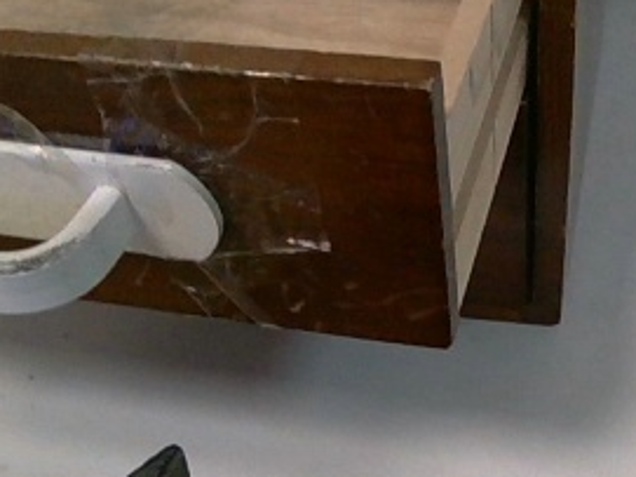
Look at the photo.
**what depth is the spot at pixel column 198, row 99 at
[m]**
0.203 m or so.

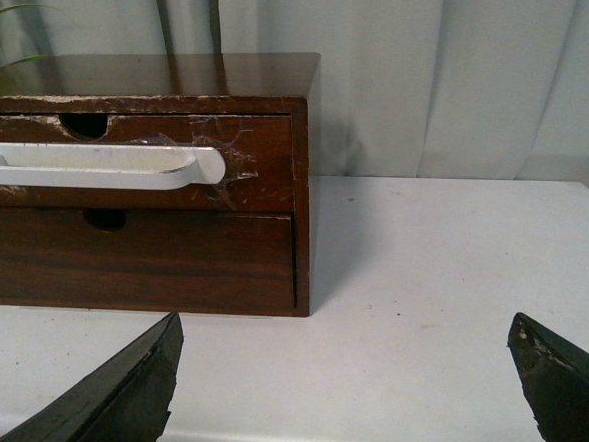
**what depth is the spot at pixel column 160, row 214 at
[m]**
0.343 m or so.

